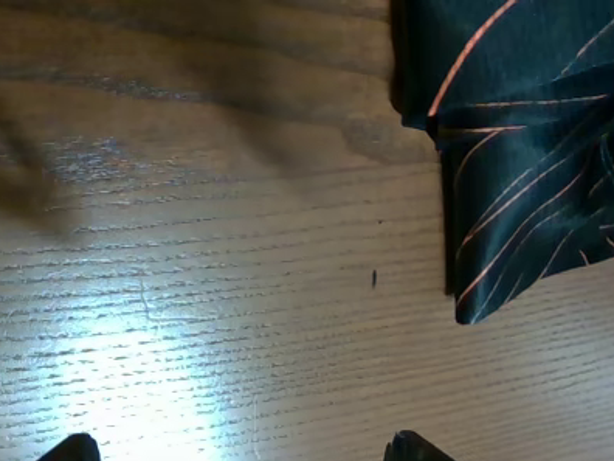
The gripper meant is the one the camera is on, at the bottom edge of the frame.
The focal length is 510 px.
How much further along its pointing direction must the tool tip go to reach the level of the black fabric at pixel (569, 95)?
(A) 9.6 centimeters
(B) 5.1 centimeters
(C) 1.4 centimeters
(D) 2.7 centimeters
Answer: (A) 9.6 centimeters
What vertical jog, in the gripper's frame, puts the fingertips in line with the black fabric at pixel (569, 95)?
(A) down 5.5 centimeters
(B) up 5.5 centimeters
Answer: (B) up 5.5 centimeters
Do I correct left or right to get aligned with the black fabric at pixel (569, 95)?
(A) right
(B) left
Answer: (A) right
